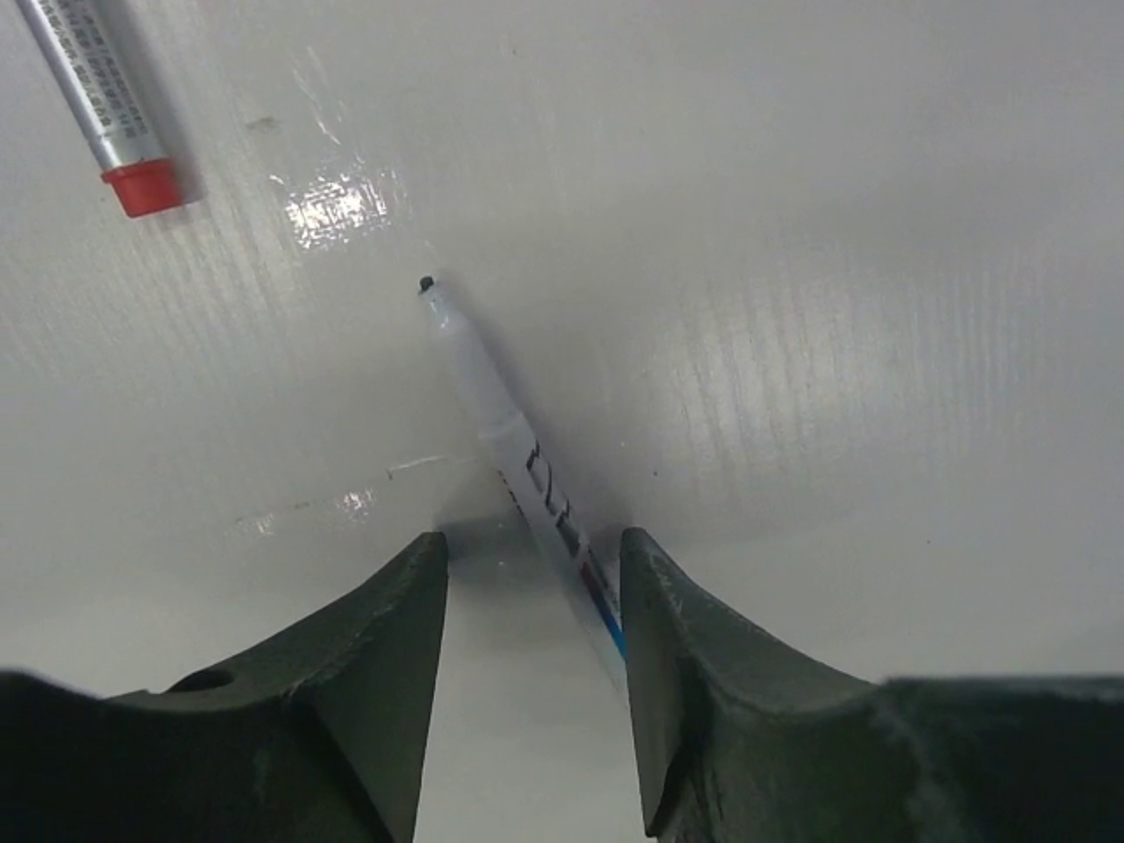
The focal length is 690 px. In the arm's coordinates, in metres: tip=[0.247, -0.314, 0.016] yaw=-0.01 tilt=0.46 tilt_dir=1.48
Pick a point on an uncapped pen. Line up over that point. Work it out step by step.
Uncapped pen: pixel (510, 431)
Spot straight below the gripper: (533, 541)
Offset right in the image ≈ -0.004 m
Offset up in the image ≈ 0.026 m
Image right, in the arm's axes = (cos(yaw), sin(yaw)) = (cos(-0.01), sin(-0.01)) = (1.000, -0.010)
Image up, in the arm's axes = (-sin(yaw), cos(yaw)) = (0.010, 1.000)
Move = offset right × image right + offset up × image up = -0.004 × (1.000, -0.010) + 0.026 × (0.010, 1.000) = (-0.004, 0.026) m
Goal = tip + move = (0.247, -0.314) + (-0.004, 0.026) = (0.243, -0.288) m
Length of the move = √((-0.004)² + 0.026²) = 0.026 m
Lined up already (within 0.02 m)? 0.026 ≥ 0.02, so no
